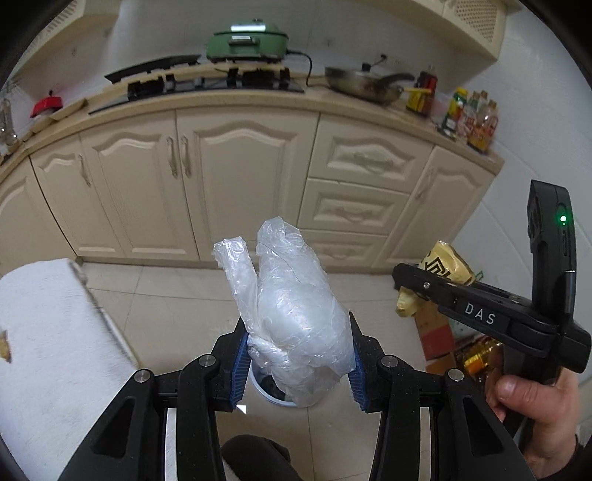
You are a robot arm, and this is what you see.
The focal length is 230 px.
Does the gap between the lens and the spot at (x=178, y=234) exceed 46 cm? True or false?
True.

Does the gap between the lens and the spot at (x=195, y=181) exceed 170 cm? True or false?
False.

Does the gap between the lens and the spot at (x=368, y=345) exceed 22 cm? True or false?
False.

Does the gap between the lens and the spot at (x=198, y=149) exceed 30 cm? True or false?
True.

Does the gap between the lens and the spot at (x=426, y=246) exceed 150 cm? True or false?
False.

